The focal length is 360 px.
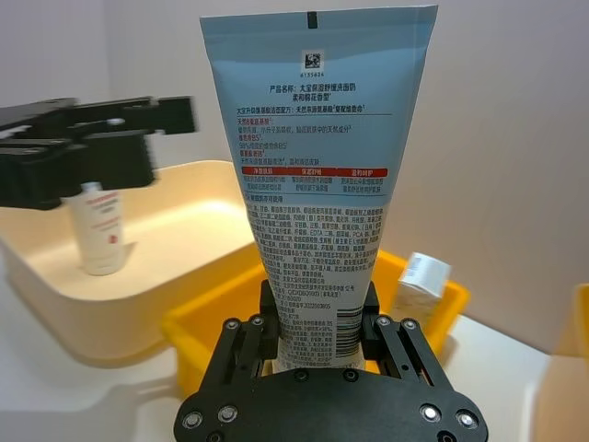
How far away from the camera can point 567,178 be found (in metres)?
0.34

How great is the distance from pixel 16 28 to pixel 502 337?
2.699ft

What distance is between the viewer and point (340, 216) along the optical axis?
127mm

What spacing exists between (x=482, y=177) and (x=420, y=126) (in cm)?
8.9

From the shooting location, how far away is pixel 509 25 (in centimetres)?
33.5

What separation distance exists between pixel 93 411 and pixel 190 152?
497mm

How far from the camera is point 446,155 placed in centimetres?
40.4

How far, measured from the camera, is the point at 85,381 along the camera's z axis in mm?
301

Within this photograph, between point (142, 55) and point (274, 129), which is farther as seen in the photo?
point (142, 55)

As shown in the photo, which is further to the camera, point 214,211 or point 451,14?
point 214,211

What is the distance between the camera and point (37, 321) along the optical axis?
0.35m

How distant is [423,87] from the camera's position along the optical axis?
1.306 ft

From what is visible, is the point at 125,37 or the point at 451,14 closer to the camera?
the point at 451,14

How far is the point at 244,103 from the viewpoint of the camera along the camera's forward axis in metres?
0.11

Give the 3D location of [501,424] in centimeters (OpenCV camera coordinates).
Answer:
(17.7, 17.6, 30.9)

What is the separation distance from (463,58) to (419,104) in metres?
0.06

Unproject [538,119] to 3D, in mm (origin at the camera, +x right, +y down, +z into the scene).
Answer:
(232, -97, 342)

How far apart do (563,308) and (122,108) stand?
44.4cm

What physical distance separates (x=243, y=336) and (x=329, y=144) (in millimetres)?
87

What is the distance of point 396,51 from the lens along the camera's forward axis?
0.09 metres

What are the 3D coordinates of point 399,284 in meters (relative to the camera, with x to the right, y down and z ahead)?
(0.089, 0.054, 0.307)

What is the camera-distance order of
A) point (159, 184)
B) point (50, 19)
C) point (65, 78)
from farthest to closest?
point (65, 78) → point (50, 19) → point (159, 184)

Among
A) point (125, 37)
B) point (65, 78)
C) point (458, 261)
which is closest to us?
point (458, 261)
